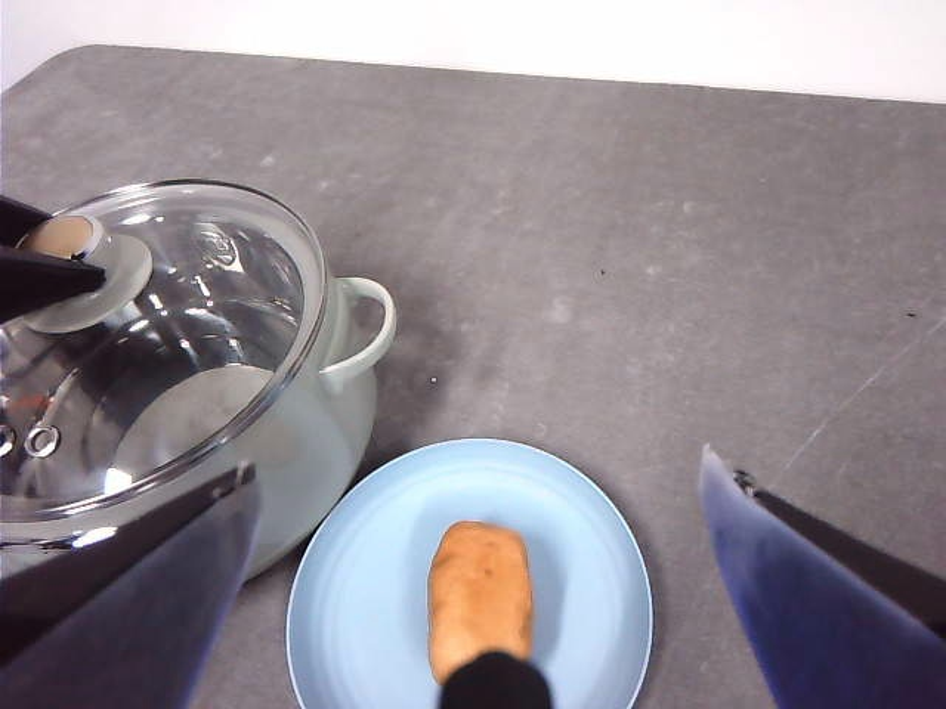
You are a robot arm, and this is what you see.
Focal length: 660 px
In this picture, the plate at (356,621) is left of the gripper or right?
Left.
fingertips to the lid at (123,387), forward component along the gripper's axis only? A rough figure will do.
~31 cm.
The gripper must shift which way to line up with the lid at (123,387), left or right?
Left.
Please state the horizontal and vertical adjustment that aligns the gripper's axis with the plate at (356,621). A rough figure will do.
Left: 7 cm / down: 21 cm.
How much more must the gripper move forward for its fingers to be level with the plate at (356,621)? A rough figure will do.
~19 cm.
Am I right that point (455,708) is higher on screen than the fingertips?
No.
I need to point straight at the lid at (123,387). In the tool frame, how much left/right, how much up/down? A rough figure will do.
Left: 25 cm / down: 12 cm.
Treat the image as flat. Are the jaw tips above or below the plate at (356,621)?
Above.
